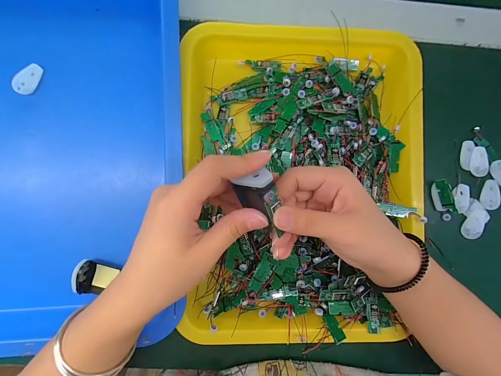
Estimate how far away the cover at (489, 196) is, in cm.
29.2
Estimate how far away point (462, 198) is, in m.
0.285
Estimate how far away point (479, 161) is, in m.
0.285
